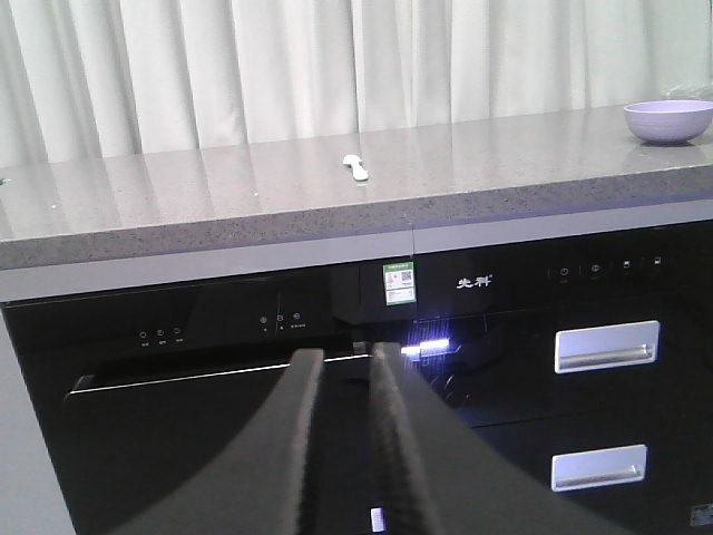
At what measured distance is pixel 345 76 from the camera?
1.330 m

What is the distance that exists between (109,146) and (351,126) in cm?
59.4

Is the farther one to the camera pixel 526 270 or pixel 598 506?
pixel 598 506

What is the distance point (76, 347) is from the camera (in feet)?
2.663

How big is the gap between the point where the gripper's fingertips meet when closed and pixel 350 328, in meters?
0.726

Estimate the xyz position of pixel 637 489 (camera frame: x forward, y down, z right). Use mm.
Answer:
(987, 434, 521)

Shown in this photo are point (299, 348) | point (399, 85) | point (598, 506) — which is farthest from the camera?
point (399, 85)

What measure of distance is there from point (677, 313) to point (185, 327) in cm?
75.5

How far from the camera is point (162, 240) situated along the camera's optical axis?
0.765m

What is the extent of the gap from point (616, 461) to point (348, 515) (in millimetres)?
471

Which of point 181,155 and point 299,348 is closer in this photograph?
point 299,348

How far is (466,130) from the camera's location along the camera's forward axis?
48.72 inches

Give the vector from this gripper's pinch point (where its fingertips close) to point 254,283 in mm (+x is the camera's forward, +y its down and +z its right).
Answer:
(683, 27, -129)

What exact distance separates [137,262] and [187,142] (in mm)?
648

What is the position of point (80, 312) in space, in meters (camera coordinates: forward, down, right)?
(0.795, 0.097, -0.374)

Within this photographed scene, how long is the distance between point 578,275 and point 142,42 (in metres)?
1.055

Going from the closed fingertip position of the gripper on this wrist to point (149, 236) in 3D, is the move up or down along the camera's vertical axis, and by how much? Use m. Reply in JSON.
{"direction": "up", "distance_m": 0.040}

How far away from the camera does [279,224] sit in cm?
76.7

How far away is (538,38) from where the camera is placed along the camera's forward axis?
1.328 m

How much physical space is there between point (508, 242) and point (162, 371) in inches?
21.60

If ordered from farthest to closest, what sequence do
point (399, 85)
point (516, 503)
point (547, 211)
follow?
point (399, 85), point (547, 211), point (516, 503)

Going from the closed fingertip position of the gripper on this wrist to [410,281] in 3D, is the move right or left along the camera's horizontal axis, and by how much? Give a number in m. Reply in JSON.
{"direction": "right", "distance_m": 0.100}

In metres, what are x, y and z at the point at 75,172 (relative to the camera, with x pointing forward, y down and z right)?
(1.199, -0.155, -0.575)

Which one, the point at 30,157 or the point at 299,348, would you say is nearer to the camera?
the point at 299,348

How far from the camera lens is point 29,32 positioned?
1274mm

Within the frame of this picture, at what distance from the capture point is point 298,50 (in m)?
1.309

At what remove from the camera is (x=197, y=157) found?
4.035 ft
